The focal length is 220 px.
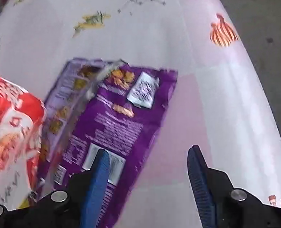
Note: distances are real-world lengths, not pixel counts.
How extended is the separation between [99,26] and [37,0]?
0.32 m

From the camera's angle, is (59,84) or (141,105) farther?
(59,84)

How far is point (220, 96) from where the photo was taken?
178 mm

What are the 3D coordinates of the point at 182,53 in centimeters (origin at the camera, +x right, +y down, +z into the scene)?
(4.1, -6.0, 21.0)

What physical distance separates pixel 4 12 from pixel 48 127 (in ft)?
1.77

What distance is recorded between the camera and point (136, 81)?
0.21m

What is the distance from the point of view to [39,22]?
15.36 inches

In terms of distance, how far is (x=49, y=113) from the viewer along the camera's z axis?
0.836 feet

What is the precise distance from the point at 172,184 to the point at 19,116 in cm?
20.1

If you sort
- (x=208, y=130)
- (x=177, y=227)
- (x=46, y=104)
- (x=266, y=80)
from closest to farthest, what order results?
(x=177, y=227) < (x=208, y=130) < (x=46, y=104) < (x=266, y=80)

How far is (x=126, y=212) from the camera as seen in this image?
0.17 m

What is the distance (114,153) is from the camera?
19.3 cm

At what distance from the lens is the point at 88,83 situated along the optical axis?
0.24 meters

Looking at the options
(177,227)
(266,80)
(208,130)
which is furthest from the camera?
(266,80)

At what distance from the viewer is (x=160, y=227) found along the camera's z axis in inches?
6.00

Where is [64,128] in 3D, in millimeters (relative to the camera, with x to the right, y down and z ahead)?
(-81, 16, 227)

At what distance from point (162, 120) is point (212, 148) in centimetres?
5.0

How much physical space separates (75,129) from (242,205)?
0.18 m

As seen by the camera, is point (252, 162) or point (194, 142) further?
point (194, 142)

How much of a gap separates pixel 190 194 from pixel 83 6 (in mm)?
330

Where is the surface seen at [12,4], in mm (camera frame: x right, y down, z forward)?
(-403, -334, 546)

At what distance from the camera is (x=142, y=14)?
26.1 centimetres

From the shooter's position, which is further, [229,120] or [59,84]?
[59,84]
